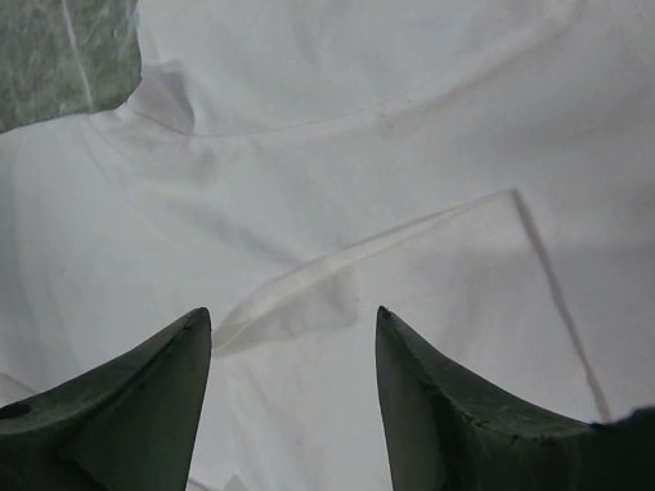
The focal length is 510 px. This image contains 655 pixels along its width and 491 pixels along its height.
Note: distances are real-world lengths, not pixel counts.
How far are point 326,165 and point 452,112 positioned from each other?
6.4 centimetres

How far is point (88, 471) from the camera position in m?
0.067

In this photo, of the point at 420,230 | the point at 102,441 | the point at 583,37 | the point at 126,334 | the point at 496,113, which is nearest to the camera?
the point at 102,441

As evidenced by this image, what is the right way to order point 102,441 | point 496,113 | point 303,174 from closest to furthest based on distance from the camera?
point 102,441
point 496,113
point 303,174

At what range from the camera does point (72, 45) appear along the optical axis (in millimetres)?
323

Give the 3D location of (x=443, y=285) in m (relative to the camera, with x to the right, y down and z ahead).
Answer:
(0.050, 0.018, 0.222)

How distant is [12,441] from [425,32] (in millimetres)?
199

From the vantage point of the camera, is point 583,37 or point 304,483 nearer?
point 583,37

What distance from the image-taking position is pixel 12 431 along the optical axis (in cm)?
5.9

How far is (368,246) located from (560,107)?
0.097m

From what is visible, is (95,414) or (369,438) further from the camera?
(369,438)

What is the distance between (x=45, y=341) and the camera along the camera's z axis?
0.429 meters

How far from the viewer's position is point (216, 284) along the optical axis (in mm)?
298

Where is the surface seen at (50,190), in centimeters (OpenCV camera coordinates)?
(-20.9, -4.1, 37.4)

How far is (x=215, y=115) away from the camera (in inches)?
10.65

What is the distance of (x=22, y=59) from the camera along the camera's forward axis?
1.169ft

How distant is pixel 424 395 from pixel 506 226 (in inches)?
5.25

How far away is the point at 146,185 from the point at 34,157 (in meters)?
0.129

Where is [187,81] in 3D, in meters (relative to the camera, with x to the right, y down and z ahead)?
(-0.077, -0.090, 0.276)

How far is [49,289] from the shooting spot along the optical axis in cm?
40.7

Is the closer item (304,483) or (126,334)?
(304,483)

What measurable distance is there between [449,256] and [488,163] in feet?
0.137

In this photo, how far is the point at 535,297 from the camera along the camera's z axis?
0.663 feet
